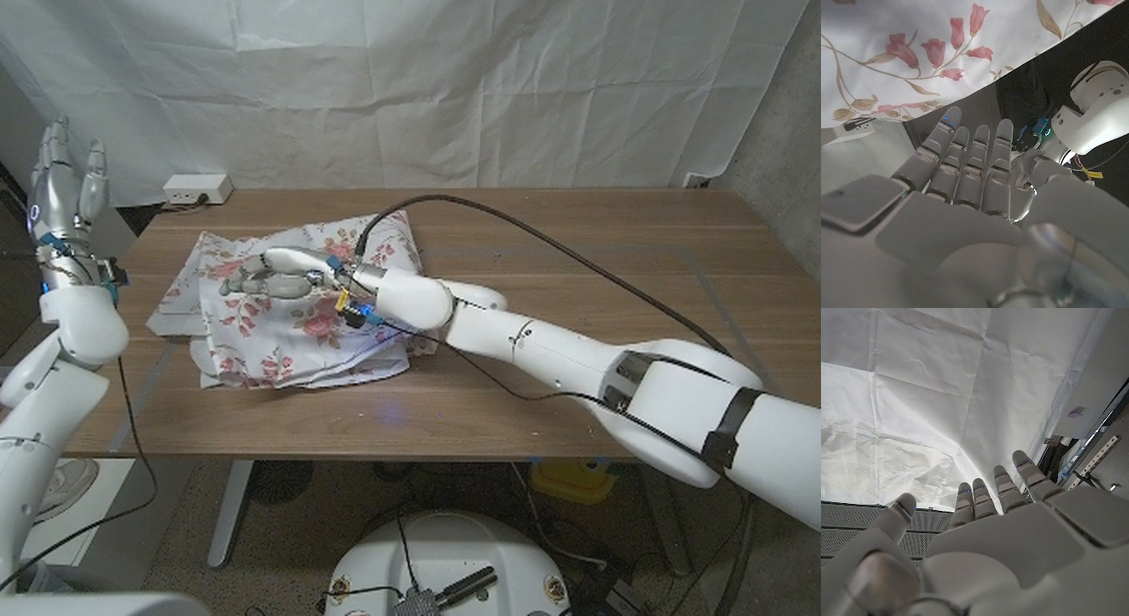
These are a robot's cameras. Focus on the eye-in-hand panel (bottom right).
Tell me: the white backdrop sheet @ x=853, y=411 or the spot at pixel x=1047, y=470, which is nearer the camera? white backdrop sheet @ x=853, y=411
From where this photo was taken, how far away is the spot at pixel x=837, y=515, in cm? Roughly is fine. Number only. 129
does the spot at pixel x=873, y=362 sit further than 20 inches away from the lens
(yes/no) No.
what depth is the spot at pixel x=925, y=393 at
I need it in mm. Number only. 442
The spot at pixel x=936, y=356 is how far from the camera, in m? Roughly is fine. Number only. 0.41
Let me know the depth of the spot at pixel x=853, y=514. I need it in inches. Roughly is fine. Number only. 53
